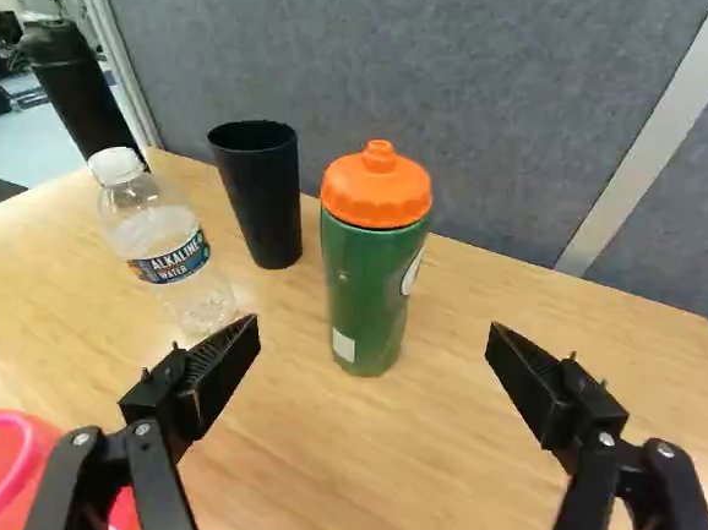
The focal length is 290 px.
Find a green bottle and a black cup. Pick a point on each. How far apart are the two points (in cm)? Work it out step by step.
Green bottle: pixel (379, 278), depth ≈ 19.3 cm
Black cup: pixel (257, 191), depth ≈ 30.5 cm
Difference in the image plane ≈ 14.9 cm
Depth difference = 30.5 - 19.3 = 11.2 cm
Straight-line distance = √(difference in the image plane² + depth difference²) = √(14.9² + 11.2²) = 18.6 cm
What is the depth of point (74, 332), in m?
0.309
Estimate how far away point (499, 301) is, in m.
0.374
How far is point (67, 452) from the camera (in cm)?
9.1
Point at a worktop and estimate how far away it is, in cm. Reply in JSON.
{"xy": [372, 480], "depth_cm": 23.2}
